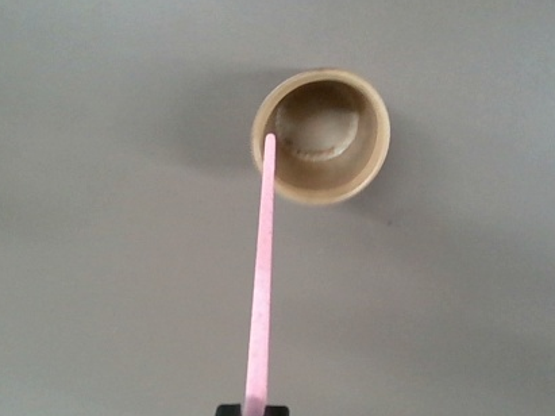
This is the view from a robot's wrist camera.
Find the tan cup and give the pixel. <327, 138>
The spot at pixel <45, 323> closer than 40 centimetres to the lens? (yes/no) No
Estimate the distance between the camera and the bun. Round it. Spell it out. Not found
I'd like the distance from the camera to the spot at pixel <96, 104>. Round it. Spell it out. Forty-four centimetres
